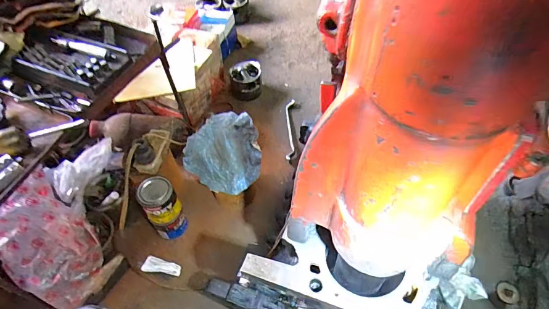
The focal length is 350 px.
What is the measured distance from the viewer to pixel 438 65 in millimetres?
153

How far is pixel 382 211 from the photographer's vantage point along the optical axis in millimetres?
257

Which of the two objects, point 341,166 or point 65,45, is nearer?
point 341,166

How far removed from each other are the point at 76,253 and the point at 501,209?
2.945 ft

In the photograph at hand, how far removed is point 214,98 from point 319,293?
741 mm

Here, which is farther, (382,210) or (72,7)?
(72,7)

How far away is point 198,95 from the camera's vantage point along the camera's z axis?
0.950 metres

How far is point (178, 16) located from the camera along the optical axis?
1.047 m

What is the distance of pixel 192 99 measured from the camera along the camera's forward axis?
0.936 m

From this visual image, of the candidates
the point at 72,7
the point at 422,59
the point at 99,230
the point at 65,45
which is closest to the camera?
the point at 422,59

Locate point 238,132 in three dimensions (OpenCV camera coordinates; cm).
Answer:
(-7.0, -4.2, 67.1)

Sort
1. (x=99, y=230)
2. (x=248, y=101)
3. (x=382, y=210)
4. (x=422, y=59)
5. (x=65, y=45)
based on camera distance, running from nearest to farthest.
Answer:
(x=422, y=59), (x=382, y=210), (x=65, y=45), (x=99, y=230), (x=248, y=101)

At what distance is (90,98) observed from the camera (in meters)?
0.525

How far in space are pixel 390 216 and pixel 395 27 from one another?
14.7 cm

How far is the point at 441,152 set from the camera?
19.5 centimetres

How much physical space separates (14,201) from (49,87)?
0.252 m

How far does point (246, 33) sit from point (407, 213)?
1.112 metres

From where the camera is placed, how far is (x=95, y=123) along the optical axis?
0.814 meters

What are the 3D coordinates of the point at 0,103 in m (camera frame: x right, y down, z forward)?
(-0.407, -0.076, 0.516)

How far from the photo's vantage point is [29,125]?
1.736ft

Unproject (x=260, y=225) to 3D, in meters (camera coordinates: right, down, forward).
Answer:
(-0.034, 0.168, 0.825)

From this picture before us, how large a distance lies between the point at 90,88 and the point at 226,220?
17.02 inches

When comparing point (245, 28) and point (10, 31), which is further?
point (245, 28)
